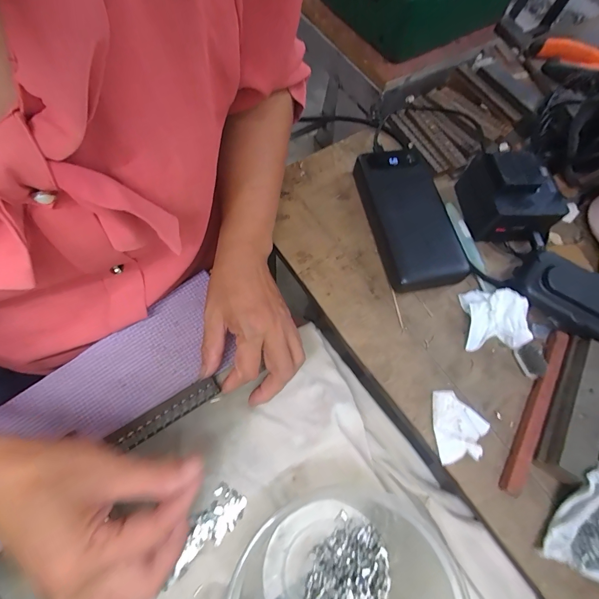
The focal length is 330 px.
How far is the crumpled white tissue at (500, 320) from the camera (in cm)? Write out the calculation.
Endpoints: (460, 306), (528, 306)
Physical span ≈ 6.0 cm
Span in pixels = 528 − 460 = 68 px
Depth = focal length × physical span / span in pixels = 330 × 6.0 / 68 = 29.1 cm
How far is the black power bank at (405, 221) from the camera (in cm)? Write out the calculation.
Endpoints: (385, 151), (434, 287)
Physical span ≈ 14.5 cm
Span in pixels = √((434 − 385)² + (287 − 151)²) = 145 px
Depth = focal length × physical span / span in pixels = 330 × 14.5 / 145 = 33.0 cm
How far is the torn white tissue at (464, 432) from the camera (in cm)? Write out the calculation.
Endpoints: (447, 390), (447, 466)
Physical span ≈ 6.2 cm
Span in pixels = 466 − 390 = 76 px
Depth = focal length × physical span / span in pixels = 330 × 6.2 / 76 = 26.9 cm
